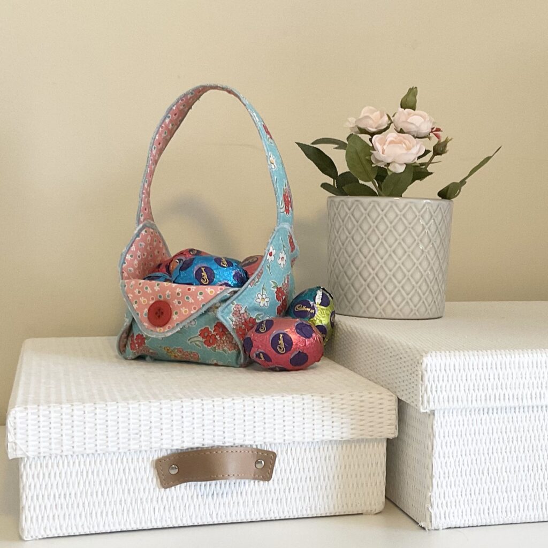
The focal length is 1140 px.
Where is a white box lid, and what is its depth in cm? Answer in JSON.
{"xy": [179, 403], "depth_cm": 70.8}
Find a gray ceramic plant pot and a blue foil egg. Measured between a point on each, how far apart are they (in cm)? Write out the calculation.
Gray ceramic plant pot: pixel (388, 256), depth ≈ 87.5 cm
Blue foil egg: pixel (208, 272), depth ≈ 80.4 cm
Difference across the image ≈ 13.5 cm
Depth difference = 87.5 − 80.4 = 7.1 cm
Total distance = √(difference across the image² + depth difference²) = √(13.5² + 7.1²) = 15.3 cm
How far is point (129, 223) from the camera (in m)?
0.961
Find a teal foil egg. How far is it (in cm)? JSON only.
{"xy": [315, 310], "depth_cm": 83.5}
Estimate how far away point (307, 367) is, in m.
0.808
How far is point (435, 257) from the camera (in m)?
0.887
